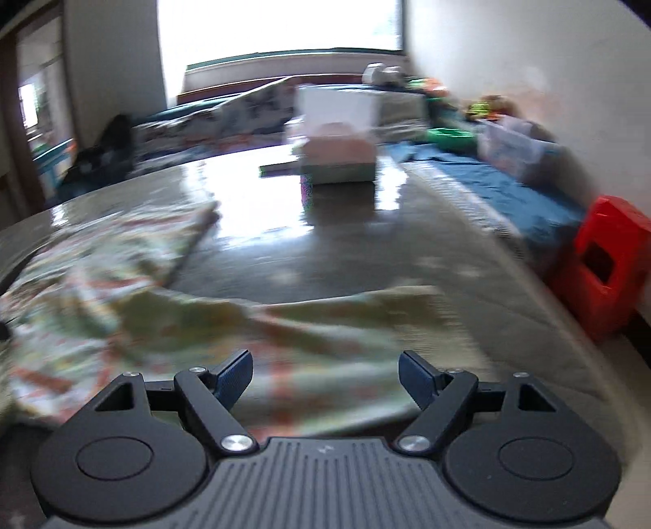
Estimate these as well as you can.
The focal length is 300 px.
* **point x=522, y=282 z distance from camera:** 231 mm
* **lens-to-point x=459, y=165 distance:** 1359 mm
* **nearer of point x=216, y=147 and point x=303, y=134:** point x=303, y=134
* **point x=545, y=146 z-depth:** 1071 mm
